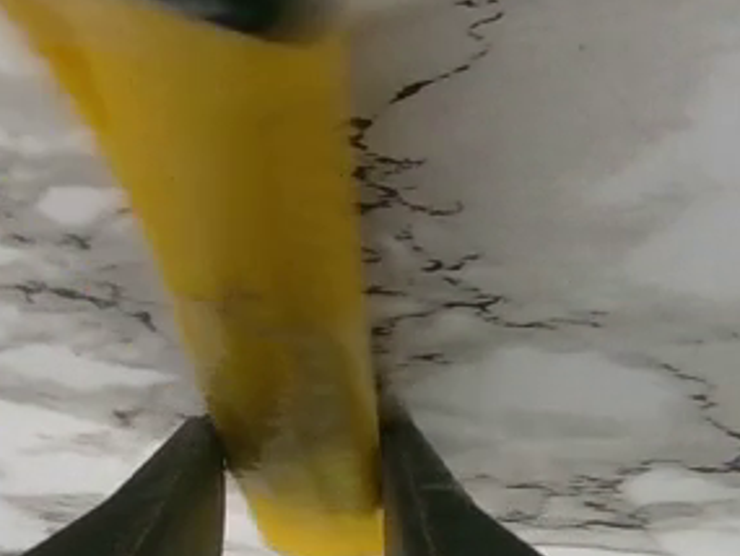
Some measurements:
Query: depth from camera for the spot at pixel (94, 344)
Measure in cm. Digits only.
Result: 14.7
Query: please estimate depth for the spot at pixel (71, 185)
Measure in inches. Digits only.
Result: 4.9
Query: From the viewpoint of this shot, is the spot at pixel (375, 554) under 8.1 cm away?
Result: No
